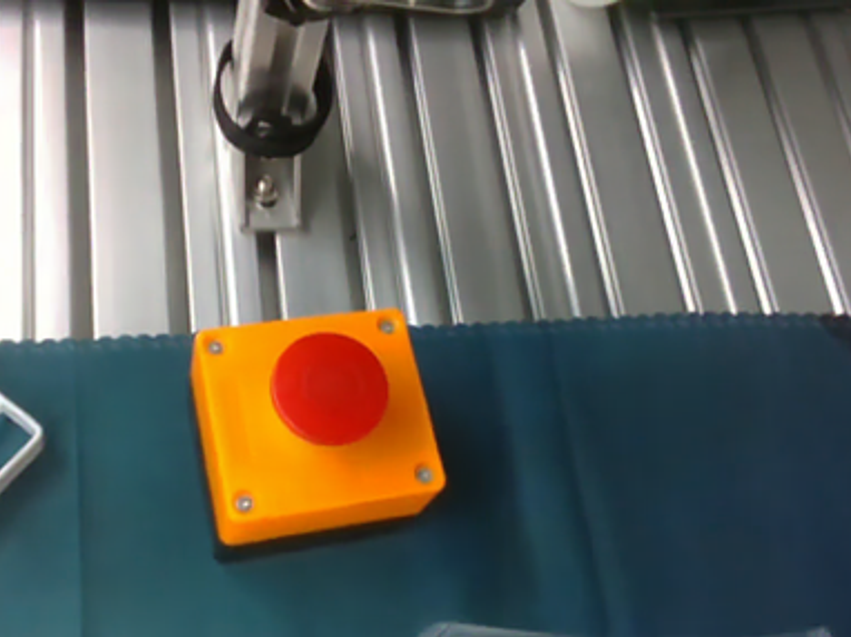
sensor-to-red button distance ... 33.1 cm
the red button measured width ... 3.9 cm
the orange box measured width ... 8.0 cm
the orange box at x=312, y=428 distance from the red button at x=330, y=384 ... 1.7 cm
